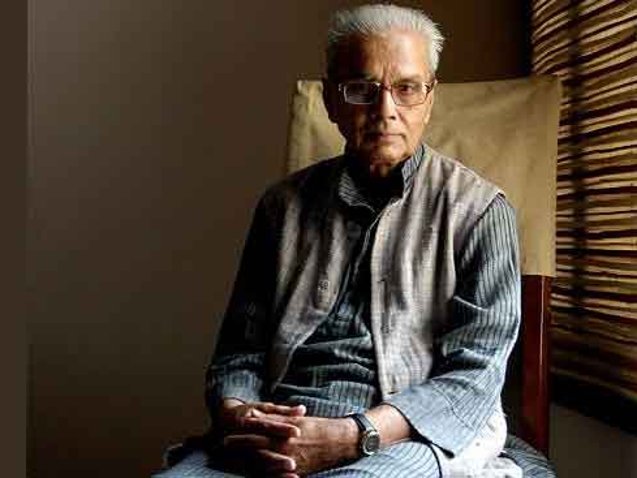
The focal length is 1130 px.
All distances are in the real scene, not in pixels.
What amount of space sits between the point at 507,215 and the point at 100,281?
123 centimetres

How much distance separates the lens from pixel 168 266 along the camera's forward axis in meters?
2.72

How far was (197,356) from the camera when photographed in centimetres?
274

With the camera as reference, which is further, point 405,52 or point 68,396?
point 68,396

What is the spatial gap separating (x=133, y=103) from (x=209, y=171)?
0.78 feet

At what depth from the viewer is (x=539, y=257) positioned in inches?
78.7

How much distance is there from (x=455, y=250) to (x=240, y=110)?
107cm

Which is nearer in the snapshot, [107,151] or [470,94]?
[470,94]

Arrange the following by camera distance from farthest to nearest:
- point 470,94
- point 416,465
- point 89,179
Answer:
point 89,179
point 470,94
point 416,465

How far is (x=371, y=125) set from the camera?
1762 mm

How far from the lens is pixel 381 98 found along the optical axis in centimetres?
174

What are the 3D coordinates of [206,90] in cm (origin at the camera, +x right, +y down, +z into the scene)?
(-27, -35, 270)

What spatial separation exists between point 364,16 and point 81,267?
1.21 m

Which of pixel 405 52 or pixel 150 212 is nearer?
pixel 405 52

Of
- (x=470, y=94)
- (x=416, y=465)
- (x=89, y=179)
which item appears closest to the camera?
(x=416, y=465)

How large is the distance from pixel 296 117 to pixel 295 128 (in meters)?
0.02

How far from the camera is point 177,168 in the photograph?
271 centimetres

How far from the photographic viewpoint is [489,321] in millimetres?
1683

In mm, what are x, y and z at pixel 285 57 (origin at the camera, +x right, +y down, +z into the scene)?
(-77, -432, 2698)

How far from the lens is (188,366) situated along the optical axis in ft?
8.99

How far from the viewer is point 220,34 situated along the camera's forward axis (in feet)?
8.83

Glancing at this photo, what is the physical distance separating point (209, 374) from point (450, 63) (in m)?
1.20

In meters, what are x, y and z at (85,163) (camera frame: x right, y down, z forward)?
(-0.55, -0.18, 2.69)
